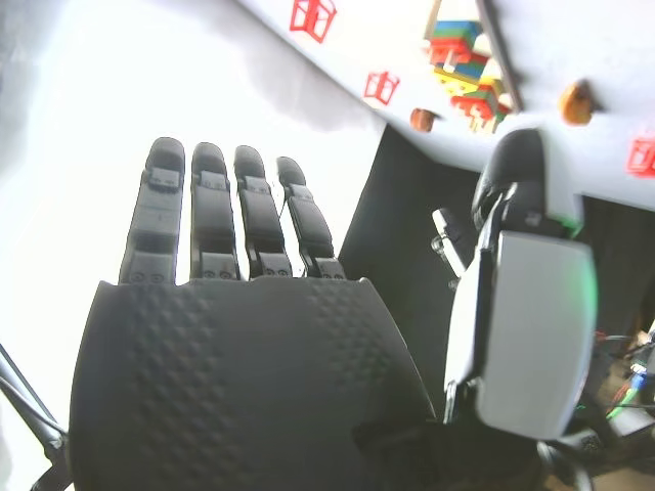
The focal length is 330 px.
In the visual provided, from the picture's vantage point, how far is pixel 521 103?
41.3 cm

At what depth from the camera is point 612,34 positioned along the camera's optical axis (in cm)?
25.3

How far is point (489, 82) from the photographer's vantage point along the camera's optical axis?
36.4cm

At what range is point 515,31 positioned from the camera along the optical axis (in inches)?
11.33

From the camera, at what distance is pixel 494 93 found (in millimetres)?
374

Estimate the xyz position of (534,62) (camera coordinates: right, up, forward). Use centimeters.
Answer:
(21.0, 19.8, 32.2)

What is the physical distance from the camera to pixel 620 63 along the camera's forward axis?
28.0cm

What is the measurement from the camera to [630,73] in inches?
11.24

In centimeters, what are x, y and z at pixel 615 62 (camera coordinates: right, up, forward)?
(26.1, 17.6, 28.1)

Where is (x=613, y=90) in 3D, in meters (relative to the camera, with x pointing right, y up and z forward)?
(0.292, 0.170, 0.319)

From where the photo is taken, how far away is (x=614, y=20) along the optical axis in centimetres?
24.0

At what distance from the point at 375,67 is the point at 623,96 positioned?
30.0cm

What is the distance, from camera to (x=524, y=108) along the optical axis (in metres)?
0.425
